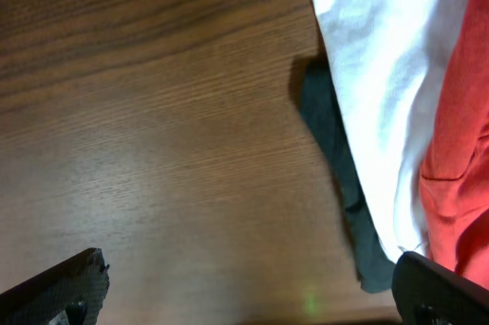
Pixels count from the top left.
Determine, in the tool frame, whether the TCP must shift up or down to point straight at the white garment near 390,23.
up
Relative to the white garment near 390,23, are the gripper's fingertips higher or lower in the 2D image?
lower
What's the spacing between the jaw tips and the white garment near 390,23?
about 0.124 metres
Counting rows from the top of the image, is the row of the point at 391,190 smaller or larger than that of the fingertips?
smaller
